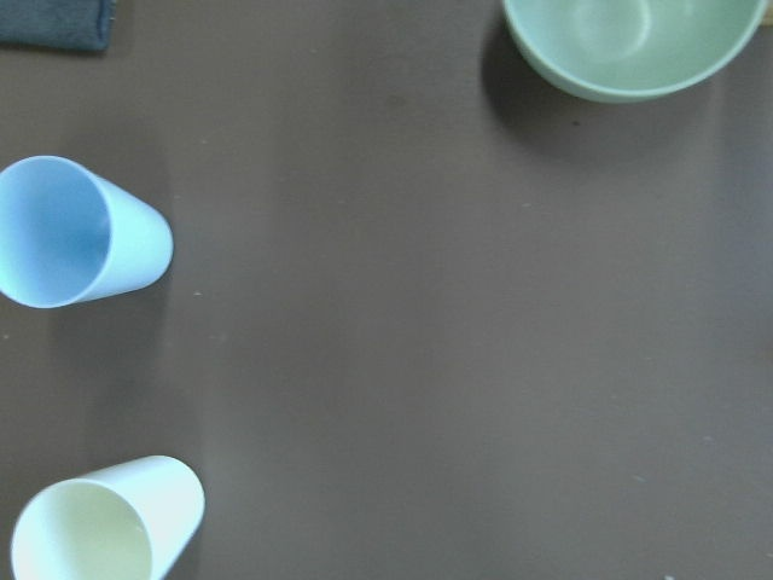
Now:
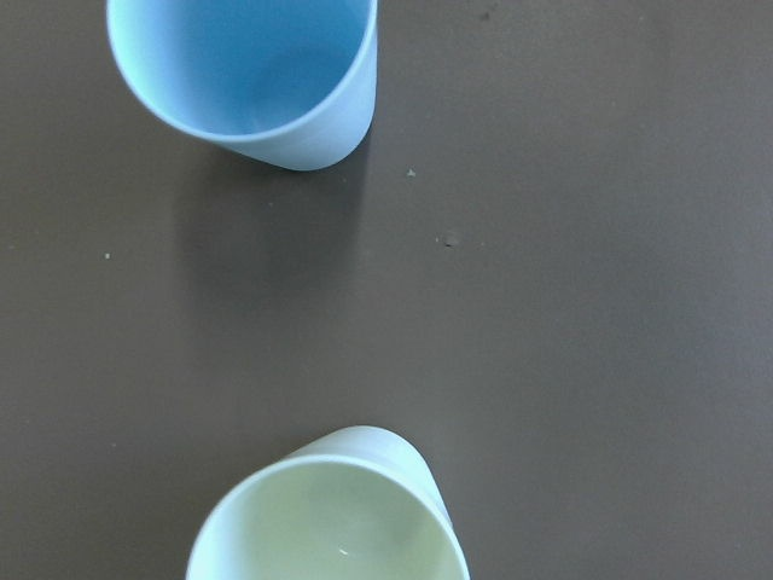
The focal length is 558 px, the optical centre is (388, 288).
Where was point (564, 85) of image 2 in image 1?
[293, 242]
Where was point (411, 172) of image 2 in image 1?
[197, 292]
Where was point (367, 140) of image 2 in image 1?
[170, 269]
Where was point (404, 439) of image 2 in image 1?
[186, 464]
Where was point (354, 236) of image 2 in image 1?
[160, 332]
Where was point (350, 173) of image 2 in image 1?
[160, 291]
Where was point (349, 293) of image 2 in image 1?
[156, 368]
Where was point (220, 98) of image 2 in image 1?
[71, 247]
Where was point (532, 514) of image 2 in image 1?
[262, 514]
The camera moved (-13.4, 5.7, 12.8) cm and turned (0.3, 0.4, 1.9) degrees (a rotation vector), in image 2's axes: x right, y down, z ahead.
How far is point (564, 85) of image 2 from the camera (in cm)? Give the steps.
In image 1: (293, 242)
Lens distortion: small
Without the rotation = (293, 242) rotated by (-0.3, -0.4, -1.9) degrees = (288, 248)
Shift in x = 288 - 564 = -276 px
Pixels from centre = 288 - 388 = -100 px
Depth = (focal length * move right - pixels from centre * move ahead) / shift = (558 * (-13.4) - (-100) * 12.8) / (-276) = (-7477.2 - (-1280)) / (-276) = -6197.2 / (-276) = 22.5 cm
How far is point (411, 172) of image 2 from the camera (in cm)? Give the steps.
In image 1: (197, 292)
Lens distortion: small
Without the rotation = (197, 292) rotated by (-0.3, -0.4, -1.9) degrees = (193, 301)
Shift in x = 193 - 411 = -218 px
Pixels from centre = 193 - 388 = -195 px
Depth = (focal length * move right - pixels from centre * move ahead) / shift = (558 * (-13.4) - (-195) * 12.8) / (-218) = (-7477.2 - (-2496)) / (-218) = -4981.2 / (-218) = 22.8 cm
